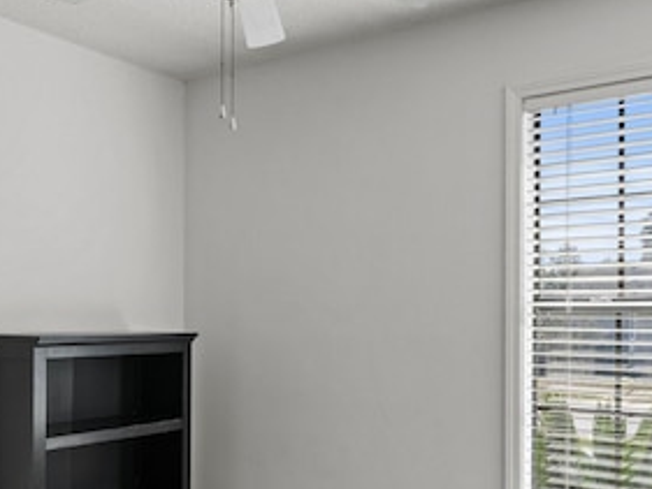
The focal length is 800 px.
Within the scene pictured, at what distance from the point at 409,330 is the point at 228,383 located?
0.95m

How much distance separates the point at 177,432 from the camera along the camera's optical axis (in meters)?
3.25

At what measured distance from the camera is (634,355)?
2.70 meters

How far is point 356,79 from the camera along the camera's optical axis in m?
3.33

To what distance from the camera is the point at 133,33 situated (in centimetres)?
320

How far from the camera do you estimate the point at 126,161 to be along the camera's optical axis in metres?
3.53

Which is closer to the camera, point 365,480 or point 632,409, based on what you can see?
point 632,409

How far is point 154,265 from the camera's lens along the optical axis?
365 centimetres

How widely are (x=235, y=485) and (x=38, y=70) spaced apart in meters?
1.97

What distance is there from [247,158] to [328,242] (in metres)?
0.60

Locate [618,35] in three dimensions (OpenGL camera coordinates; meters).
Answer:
(0.93, 0.67, -2.77)

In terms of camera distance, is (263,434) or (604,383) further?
(263,434)

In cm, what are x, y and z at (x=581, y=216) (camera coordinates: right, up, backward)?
(86, 8, -283)

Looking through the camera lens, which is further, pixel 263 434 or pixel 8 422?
pixel 263 434

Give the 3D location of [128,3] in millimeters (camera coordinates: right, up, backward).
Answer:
(-716, 862, -2898)

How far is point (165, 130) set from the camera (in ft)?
12.3

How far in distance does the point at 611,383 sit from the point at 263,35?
1602 millimetres

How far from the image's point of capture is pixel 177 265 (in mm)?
3775

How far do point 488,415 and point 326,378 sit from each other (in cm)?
71

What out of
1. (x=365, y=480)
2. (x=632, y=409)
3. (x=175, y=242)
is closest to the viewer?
(x=632, y=409)

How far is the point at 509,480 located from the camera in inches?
112

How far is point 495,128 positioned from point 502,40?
12.3 inches

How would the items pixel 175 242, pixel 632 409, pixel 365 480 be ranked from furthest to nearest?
pixel 175 242, pixel 365 480, pixel 632 409
